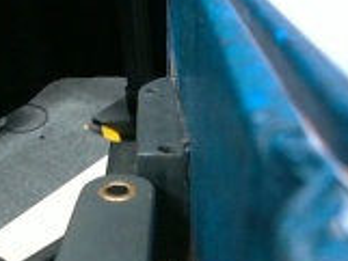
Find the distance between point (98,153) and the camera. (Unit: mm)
The distance between the lens and point (98,153) is 1693 millimeters.

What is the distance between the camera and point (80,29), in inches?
The z-distance from the camera to point (80,29) is 67.4 inches.

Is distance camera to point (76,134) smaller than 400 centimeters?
Yep

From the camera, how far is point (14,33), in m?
Point (14,33) appears at a camera distance of 1.564 meters.

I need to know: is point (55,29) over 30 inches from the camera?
Yep

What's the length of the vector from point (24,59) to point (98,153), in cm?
Point (24,59) and point (98,153) sit about 43.4 centimeters from each other.

